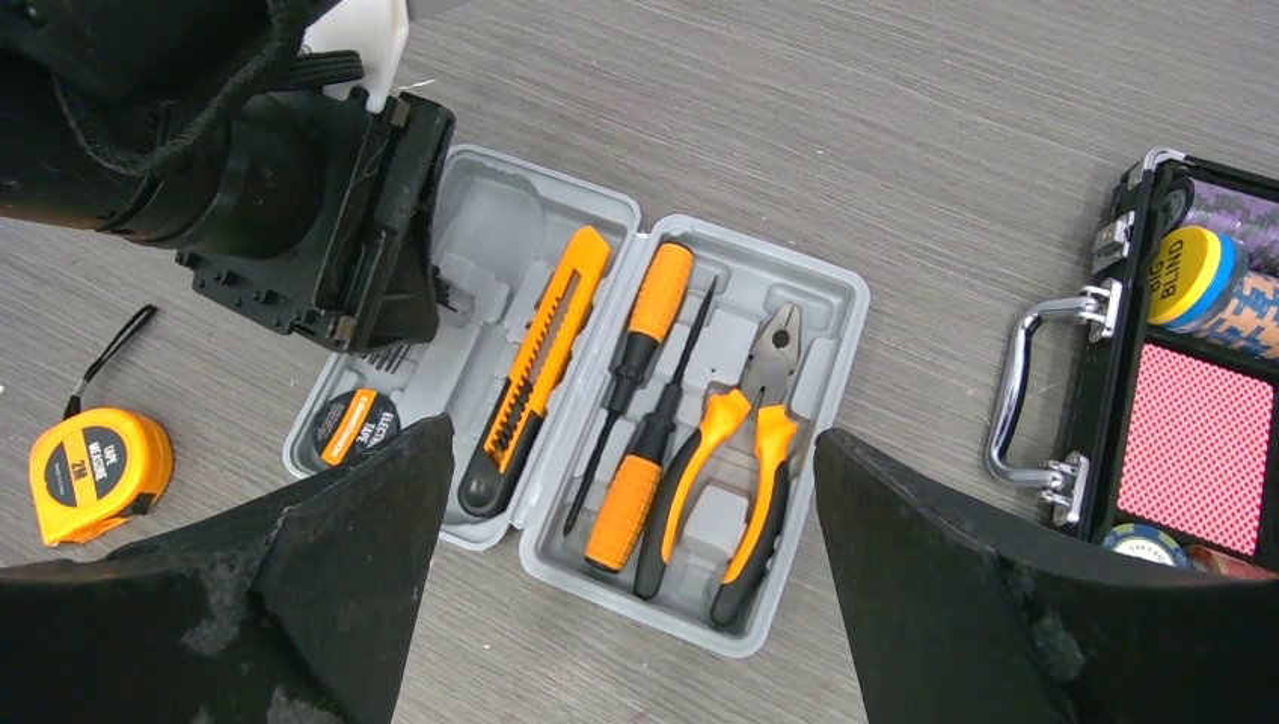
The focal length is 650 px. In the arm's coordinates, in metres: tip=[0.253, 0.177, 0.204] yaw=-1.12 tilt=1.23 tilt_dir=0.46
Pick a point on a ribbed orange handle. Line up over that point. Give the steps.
Ribbed orange handle: at (619, 524)
Where the gripper would land: (650, 520)
Error right in the picture: about -0.014 m
Error up in the picture: about -0.002 m
Picture right, in the arm's axes = (cos(yaw), sin(yaw)) = (cos(-1.12), sin(-1.12)) = (0.436, -0.900)
Picture up, in the arm's axes = (-sin(yaw), cos(yaw)) = (0.900, 0.436)
Move = error right * picture right + error up * picture up = -0.014 * (0.436, -0.900) + (-0.002) * (0.900, 0.436) = (-0.008, 0.012) m
Target = tip + move = (0.253, 0.177) + (-0.008, 0.012) = (0.245, 0.189) m
Distance to move = sqrt((-0.008)^2 + 0.012^2) = 0.014 m
Lined up already (within 0.02 m)? 0.014 < 0.02, so yes
